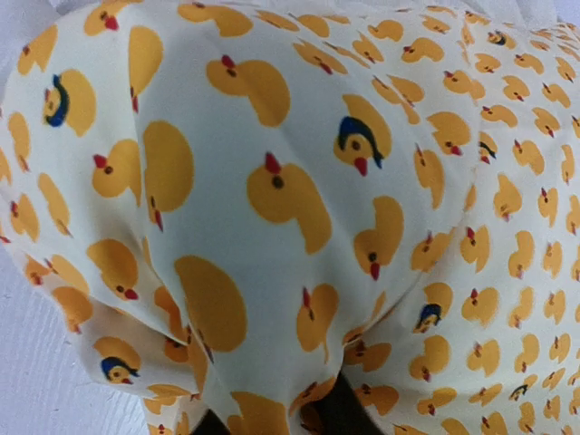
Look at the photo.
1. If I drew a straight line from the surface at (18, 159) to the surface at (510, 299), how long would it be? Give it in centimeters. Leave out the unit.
20.5
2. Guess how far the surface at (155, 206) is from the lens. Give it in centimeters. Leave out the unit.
6.6
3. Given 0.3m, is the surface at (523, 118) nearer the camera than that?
yes
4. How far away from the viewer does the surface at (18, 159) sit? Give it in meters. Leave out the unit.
0.073
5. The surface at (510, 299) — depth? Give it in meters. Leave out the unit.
0.118
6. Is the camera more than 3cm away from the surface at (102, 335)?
yes
